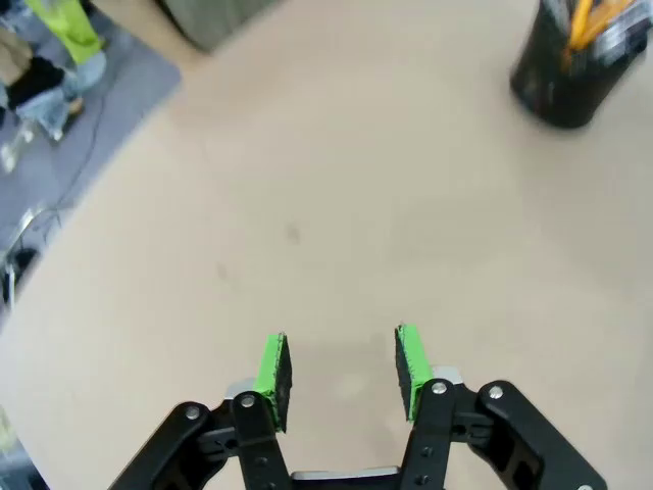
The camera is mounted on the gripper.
Figure out the depth difference between point 252,144 and the closer point 302,415
Answer: 5.2 cm.
Okay, point 371,16 versus point 628,389: which one's closer to the camera?
Answer: Point 628,389.
Guess how far point 94,82 is from the lens.
Answer: 157.2 cm.
Estimate depth: point 362,403.
Answer: 22.4 cm.
please estimate depth for point 289,243
Answer: 25.6 cm.
distance from point 371,16 to point 302,415?
Answer: 33.8 cm.
